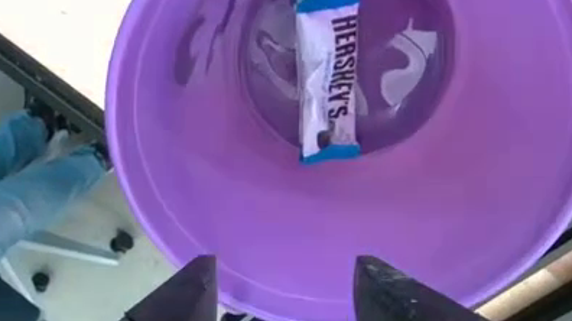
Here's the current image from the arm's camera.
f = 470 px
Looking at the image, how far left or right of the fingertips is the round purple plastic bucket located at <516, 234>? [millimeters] right by 75 millimeters
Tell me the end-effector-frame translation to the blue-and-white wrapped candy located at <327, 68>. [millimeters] right by 24 millimeters, up by 37 millimeters, forward by 132 millimeters
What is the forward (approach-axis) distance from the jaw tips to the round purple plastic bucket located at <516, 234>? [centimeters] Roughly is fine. 4 centimeters
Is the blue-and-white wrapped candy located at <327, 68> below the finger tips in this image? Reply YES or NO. NO
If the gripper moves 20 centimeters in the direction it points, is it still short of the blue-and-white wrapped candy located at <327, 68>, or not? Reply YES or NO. NO
